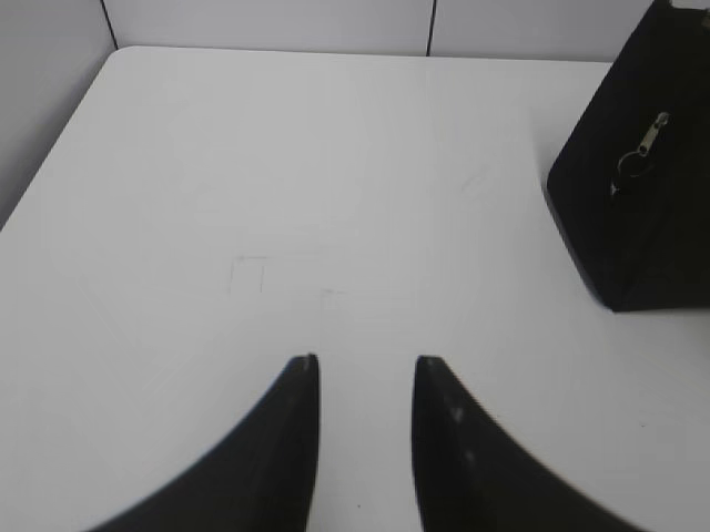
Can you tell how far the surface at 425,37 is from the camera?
Roughly 66.6 cm
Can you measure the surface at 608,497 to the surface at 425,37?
Roughly 53.1 cm
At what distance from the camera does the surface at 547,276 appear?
Roughly 45.3 cm
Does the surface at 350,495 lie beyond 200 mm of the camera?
Yes
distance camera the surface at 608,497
Roughly 33.7 cm
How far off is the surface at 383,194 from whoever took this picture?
Roughly 52.3 cm
